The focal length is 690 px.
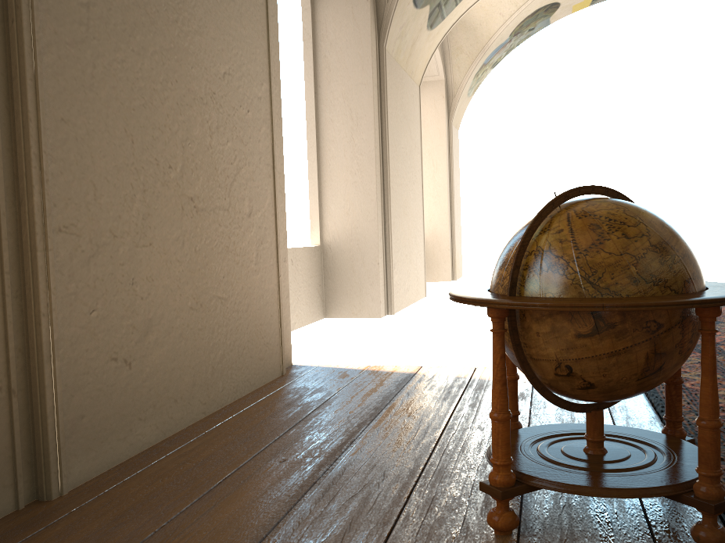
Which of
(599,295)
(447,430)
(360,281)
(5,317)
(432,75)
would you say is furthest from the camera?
(432,75)

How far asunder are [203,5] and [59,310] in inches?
106

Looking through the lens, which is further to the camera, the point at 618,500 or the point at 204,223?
the point at 204,223

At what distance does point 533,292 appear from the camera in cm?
283

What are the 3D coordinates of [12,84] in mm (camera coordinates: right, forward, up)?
(-1685, 3320, 899)

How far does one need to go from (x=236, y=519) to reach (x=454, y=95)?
16.4m

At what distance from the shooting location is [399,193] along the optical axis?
11691 mm

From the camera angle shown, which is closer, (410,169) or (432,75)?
(410,169)

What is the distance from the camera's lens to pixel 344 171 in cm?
1064

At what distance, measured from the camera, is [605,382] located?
281 centimetres

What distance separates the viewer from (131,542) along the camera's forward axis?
9.49 feet

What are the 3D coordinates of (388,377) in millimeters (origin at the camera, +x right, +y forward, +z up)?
(228, 6119, -939)

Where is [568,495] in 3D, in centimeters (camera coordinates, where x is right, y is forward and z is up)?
(97, 326, -105)

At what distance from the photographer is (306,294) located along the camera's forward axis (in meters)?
10.1

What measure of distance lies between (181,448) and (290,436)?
2.22 ft

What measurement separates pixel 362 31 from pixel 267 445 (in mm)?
7794

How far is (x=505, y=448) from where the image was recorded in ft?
9.33

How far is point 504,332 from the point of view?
2839 millimetres

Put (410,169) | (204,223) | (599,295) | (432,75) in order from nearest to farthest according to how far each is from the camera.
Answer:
(599,295)
(204,223)
(410,169)
(432,75)

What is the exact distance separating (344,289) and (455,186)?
906 centimetres

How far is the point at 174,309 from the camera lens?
457 centimetres

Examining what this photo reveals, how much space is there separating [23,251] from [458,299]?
2.10m

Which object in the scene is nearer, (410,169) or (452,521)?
(452,521)
